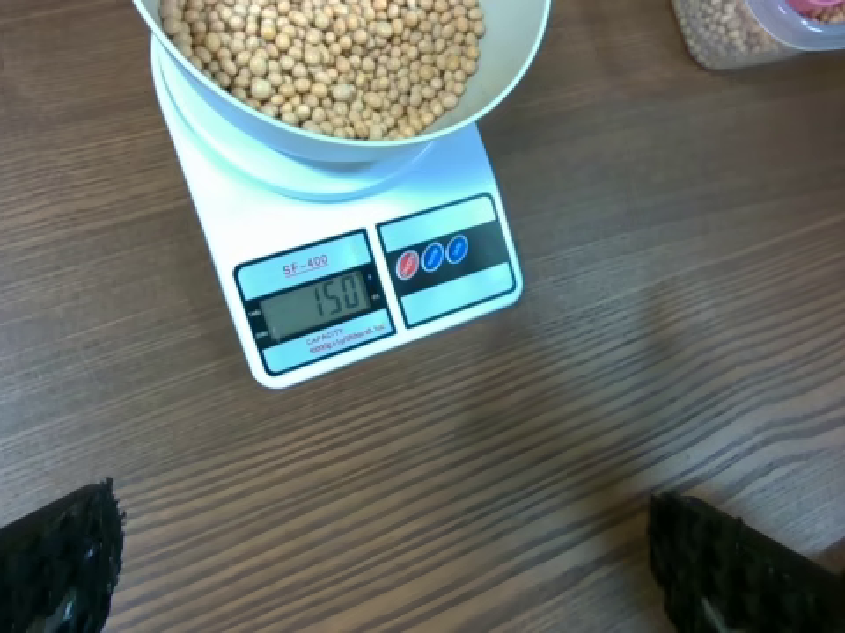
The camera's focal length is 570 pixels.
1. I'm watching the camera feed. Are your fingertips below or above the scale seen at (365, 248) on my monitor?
In the image, the fingertips are below the scale seen at (365, 248).
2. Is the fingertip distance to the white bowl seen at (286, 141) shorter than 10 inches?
Yes.
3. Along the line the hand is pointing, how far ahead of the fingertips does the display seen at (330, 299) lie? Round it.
7 inches.
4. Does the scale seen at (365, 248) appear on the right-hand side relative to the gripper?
No.
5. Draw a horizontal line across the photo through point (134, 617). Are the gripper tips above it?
Yes.
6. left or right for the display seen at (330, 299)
Left.
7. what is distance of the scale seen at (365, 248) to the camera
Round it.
11 inches.
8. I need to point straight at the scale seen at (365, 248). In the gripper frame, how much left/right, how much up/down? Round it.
Left by 1 inch / down by 1 inch.
